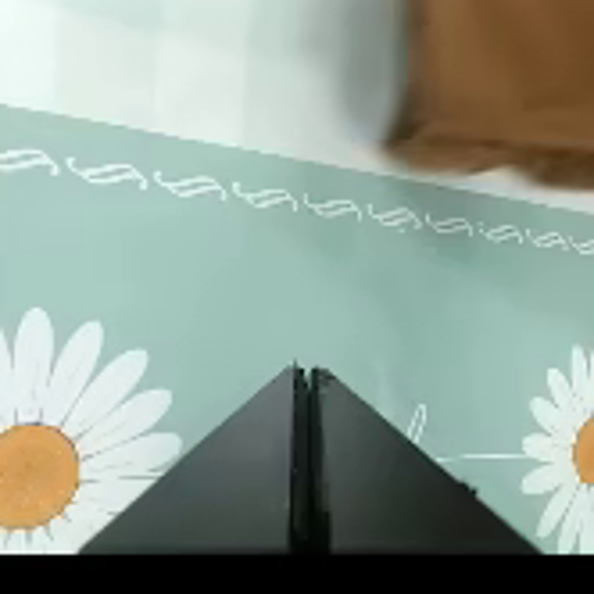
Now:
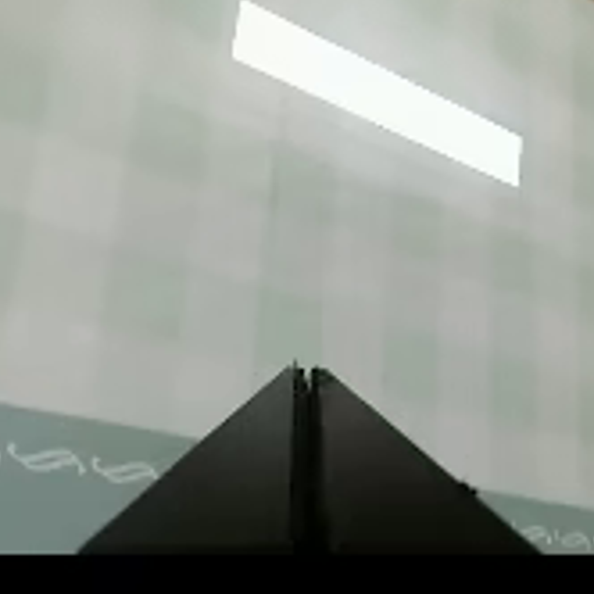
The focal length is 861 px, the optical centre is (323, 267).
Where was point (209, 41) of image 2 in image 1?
out of view
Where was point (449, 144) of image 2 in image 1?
out of view
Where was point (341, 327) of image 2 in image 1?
[343, 24]
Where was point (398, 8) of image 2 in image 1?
out of view
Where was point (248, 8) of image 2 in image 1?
out of view
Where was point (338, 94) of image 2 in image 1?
out of view
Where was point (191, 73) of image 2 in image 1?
out of view
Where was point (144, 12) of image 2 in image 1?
out of view
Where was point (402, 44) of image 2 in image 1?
out of view
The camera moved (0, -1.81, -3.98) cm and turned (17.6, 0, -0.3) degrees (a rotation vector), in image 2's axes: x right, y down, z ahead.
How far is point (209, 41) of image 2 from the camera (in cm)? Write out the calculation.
In image 1: out of view, so can't triangulate
Depth ≈ 45.0 cm
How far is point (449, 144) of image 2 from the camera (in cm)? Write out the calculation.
In image 1: out of view, so can't triangulate
Depth ≈ 53.3 cm
